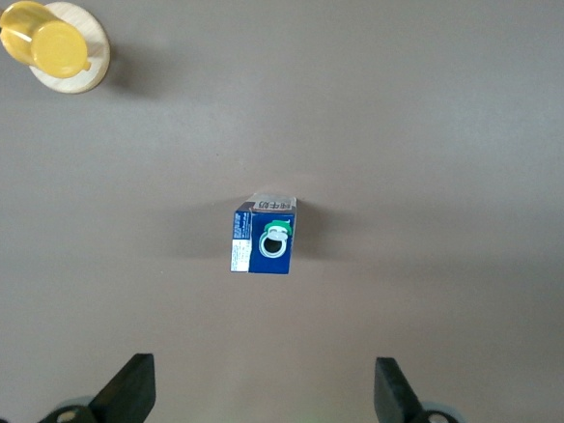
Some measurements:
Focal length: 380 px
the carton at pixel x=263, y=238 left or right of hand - Left.
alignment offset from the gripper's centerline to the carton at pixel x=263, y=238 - Left 2.1 cm, then up 3.5 cm.
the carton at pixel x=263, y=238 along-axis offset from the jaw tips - 28.2 cm.
